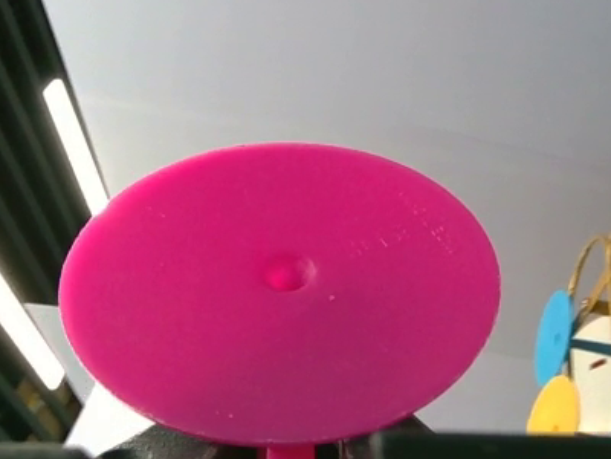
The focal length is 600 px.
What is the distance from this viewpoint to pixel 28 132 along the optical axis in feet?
7.811

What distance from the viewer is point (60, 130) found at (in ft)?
8.406

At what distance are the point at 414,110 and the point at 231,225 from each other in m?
0.657

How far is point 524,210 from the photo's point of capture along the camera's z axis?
2.587 ft

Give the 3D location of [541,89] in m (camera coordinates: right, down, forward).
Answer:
(0.262, -0.155, 0.668)

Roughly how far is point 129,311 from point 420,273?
4.8 centimetres

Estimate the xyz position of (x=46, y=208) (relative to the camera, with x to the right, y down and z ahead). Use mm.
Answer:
(-1101, -84, 2613)

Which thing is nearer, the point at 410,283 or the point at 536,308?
the point at 410,283

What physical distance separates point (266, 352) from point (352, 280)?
2.0cm

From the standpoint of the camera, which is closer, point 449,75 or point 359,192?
point 359,192

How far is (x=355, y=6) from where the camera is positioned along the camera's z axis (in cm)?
66.9

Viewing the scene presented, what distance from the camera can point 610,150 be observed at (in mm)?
691

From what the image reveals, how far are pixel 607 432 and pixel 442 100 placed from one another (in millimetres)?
405

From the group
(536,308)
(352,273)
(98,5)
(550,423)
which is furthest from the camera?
(536,308)

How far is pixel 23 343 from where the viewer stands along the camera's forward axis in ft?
8.193

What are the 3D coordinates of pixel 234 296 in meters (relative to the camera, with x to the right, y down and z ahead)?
(-0.011, 0.011, 0.098)

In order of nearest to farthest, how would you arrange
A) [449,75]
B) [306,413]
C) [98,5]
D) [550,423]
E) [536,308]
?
1. [306,413]
2. [550,423]
3. [449,75]
4. [98,5]
5. [536,308]

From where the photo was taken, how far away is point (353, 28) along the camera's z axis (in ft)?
2.250

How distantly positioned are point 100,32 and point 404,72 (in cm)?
38.8

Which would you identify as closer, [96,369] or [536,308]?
[96,369]

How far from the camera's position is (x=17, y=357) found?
8.278 feet

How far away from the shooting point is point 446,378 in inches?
3.39

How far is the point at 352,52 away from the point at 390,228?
631 millimetres
